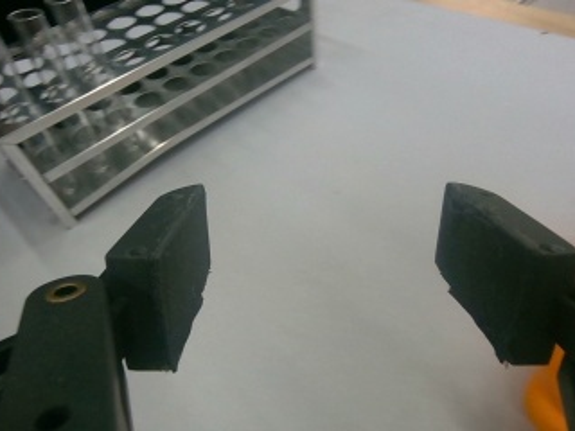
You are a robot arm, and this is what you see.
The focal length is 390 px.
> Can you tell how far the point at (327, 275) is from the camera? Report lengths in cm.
21 centimeters
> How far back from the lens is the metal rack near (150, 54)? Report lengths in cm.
24 centimeters
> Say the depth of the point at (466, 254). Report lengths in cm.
9 centimeters
